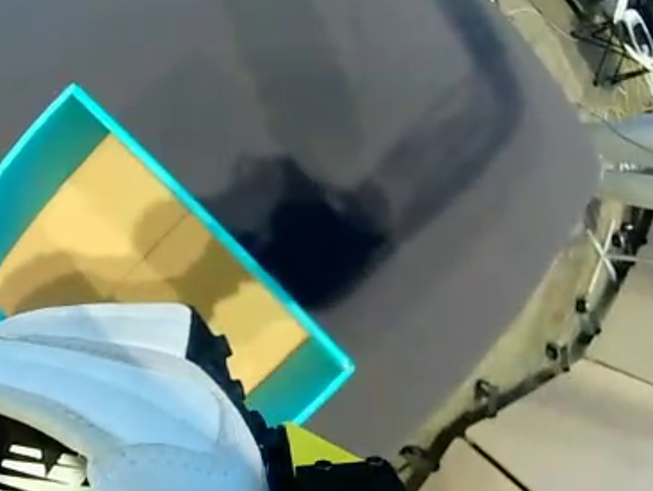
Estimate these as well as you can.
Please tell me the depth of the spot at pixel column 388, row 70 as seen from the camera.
491 millimeters
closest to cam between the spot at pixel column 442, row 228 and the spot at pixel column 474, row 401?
the spot at pixel column 442, row 228
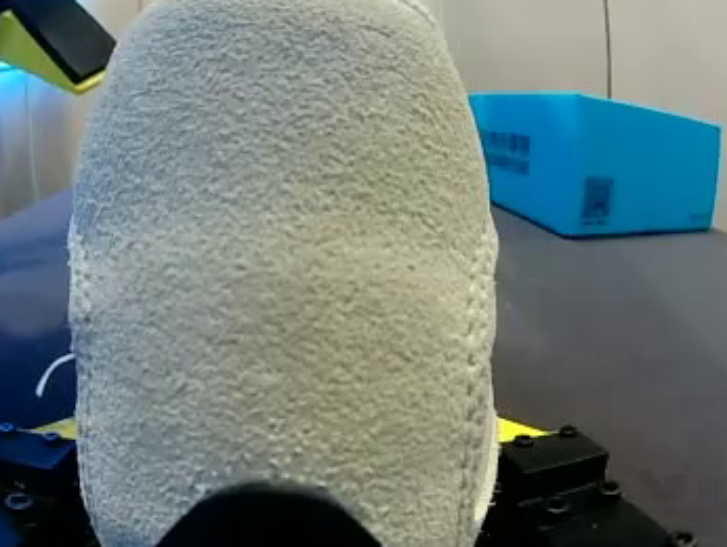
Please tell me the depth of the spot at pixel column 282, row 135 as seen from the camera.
61 millimeters
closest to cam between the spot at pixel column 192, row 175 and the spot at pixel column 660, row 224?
the spot at pixel column 192, row 175
